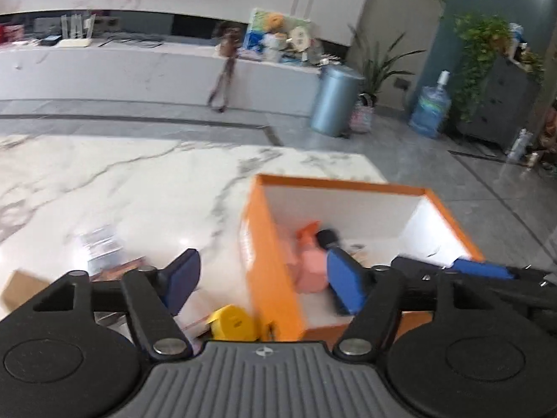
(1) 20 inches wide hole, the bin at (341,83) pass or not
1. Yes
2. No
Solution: 1. Yes
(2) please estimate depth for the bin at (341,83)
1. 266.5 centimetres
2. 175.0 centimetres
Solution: 2. 175.0 centimetres
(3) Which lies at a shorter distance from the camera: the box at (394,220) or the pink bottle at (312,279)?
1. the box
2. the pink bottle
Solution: 2. the pink bottle
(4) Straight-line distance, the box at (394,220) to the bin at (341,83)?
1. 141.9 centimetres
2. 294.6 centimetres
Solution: 1. 141.9 centimetres
